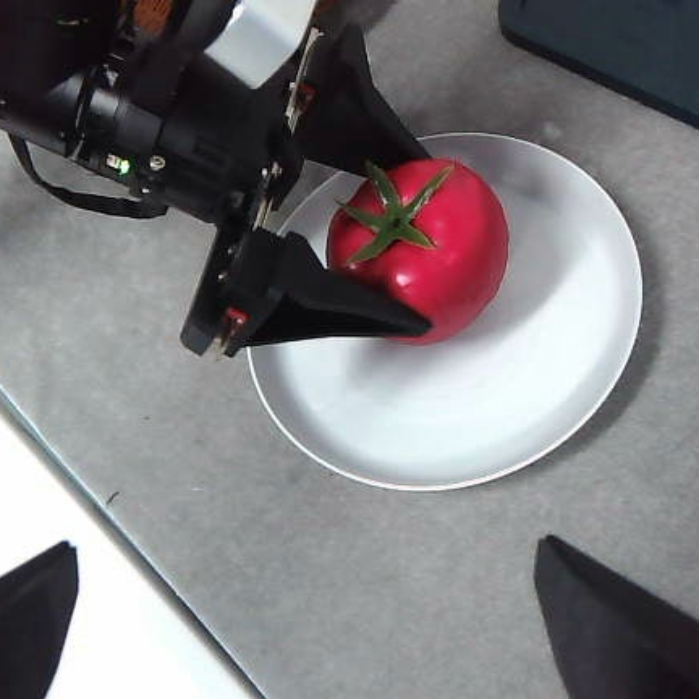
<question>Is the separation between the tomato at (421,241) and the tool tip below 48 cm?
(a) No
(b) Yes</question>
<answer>b</answer>
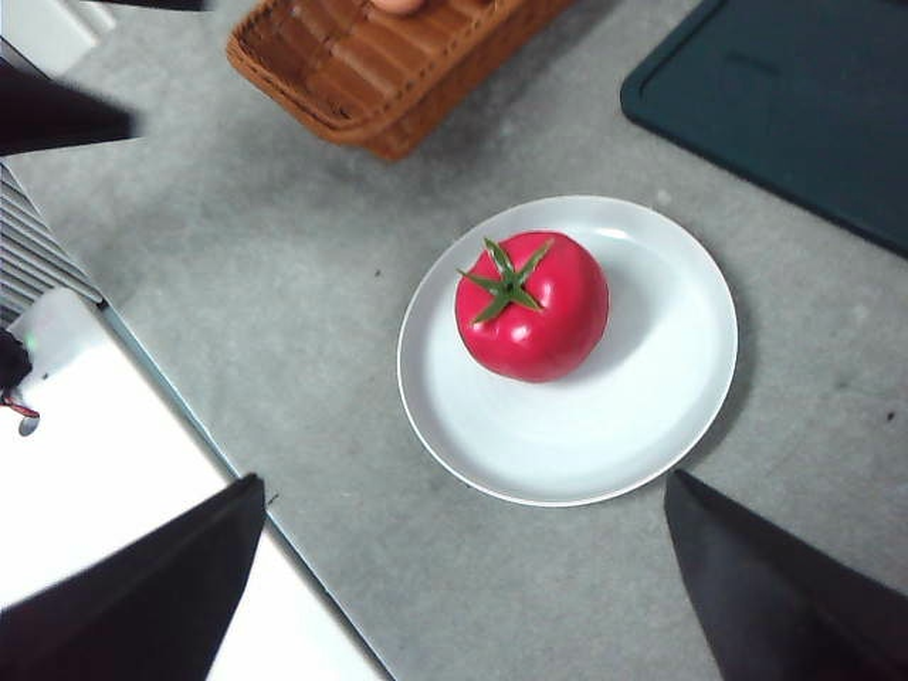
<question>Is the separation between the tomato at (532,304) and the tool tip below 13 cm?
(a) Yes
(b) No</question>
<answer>b</answer>
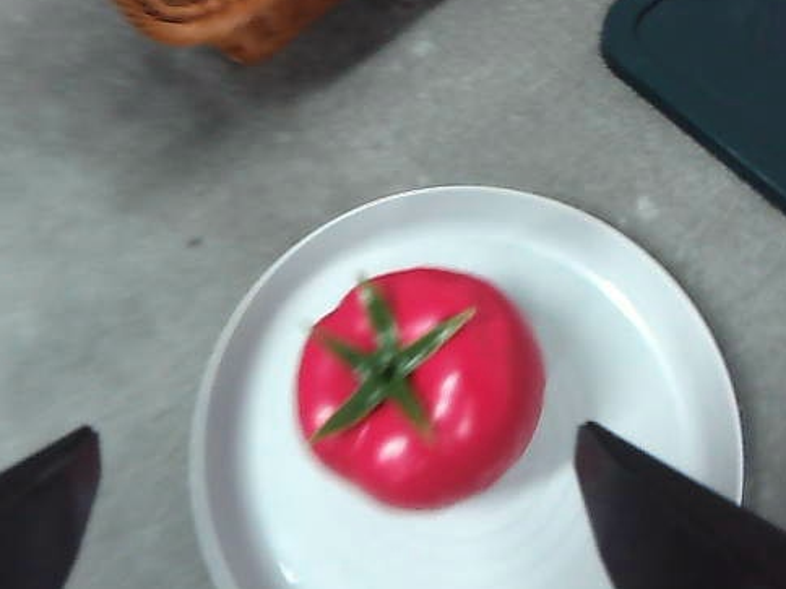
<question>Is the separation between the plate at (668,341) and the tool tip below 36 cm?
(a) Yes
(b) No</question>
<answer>a</answer>
